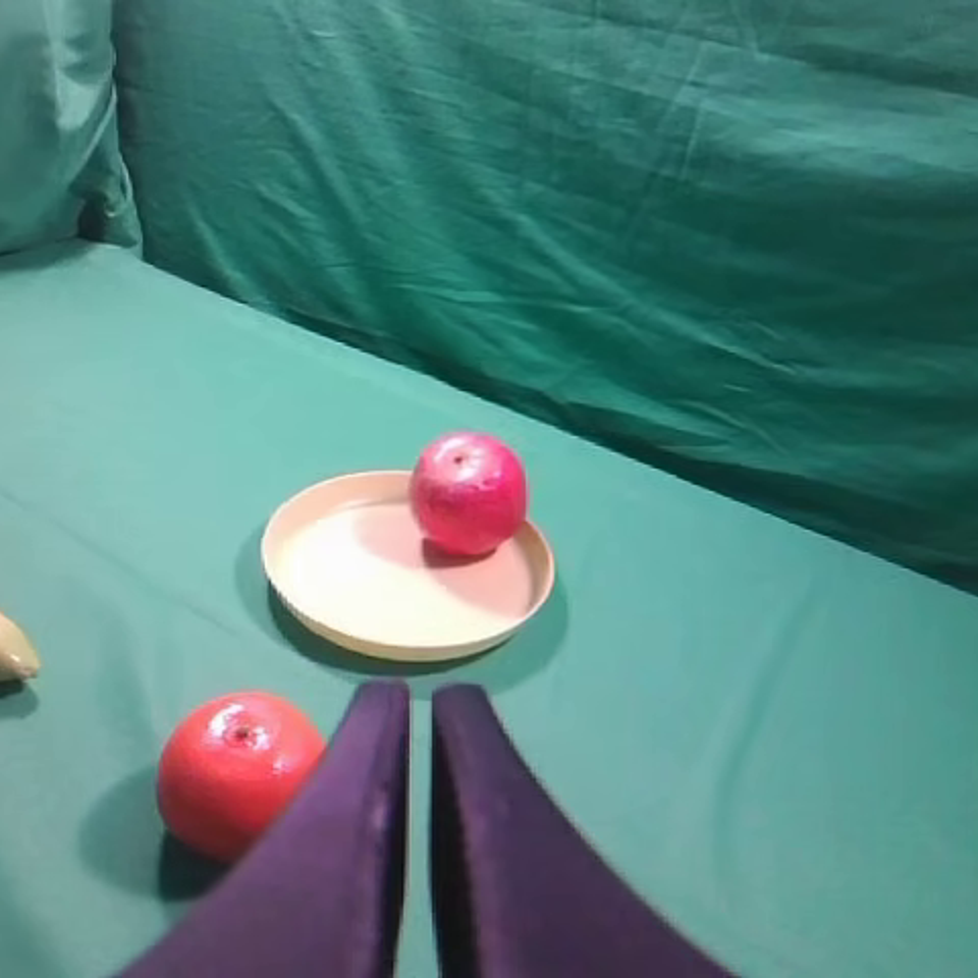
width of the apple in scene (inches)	3.1
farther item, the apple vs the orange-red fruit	apple
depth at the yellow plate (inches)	25.5
